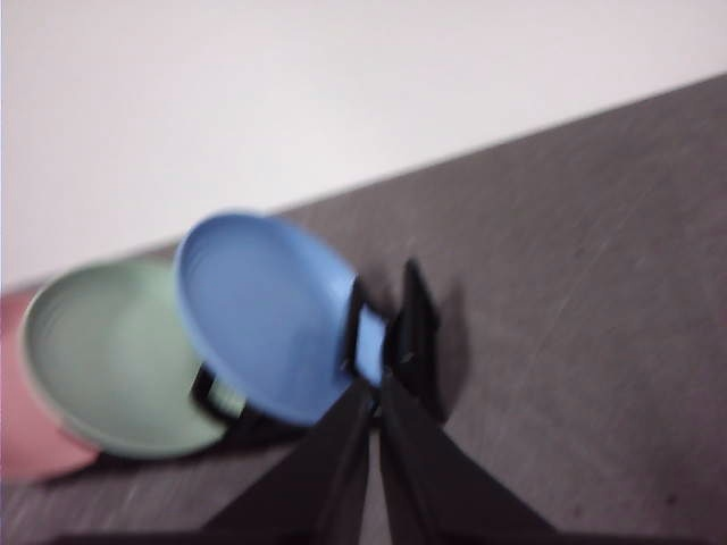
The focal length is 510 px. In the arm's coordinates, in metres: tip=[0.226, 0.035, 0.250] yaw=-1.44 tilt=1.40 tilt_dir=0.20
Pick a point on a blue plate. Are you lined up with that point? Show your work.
Blue plate: pixel (264, 290)
Spot straight below the gripper: below the picture
Error right in the picture ≈ -0.138 m
Error up in the picture ≈ 0.258 m
Picture right, in the arm's axes = (cos(yaw), sin(yaw)) = (cos(-1.44), sin(-1.44)) = (0.130, -0.991)
Picture up, in the arm's axes = (-sin(yaw), cos(yaw)) = (0.991, 0.130)
Move = error right × picture right + error up × picture up = -0.138 × (0.130, -0.991) + 0.258 × (0.991, 0.130) = (0.238, 0.170) m
Target = tip + move = (0.226, 0.035) + (0.238, 0.170) = (0.464, 0.205) m
Length of the move = √(0.238² + 0.170²) = 0.292 m
Lined up (within 0.02 m)? 0.292 ≥ 0.02, so no
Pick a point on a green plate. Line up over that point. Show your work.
Green plate: pixel (111, 362)
Spot straight below the gripper: below the picture
Error right in the picture ≈ -0.288 m
Error up in the picture ≈ 0.246 m
Picture right, in the arm's axes = (cos(yaw), sin(yaw)) = (cos(-1.44), sin(-1.44)) = (0.130, -0.991)
Picture up, in the arm's axes = (-sin(yaw), cos(yaw)) = (0.991, 0.130)
Move = error right × picture right + error up × picture up = -0.288 × (0.130, -0.991) + 0.246 × (0.991, 0.130) = (0.206, 0.317) m
Target = tip + move = (0.226, 0.035) + (0.206, 0.317) = (0.432, 0.352) m
Length of the move = √(0.206² + 0.317²) = 0.378 m
Lined up before moving (within 0.02 m)? 0.378 ≥ 0.02, so no
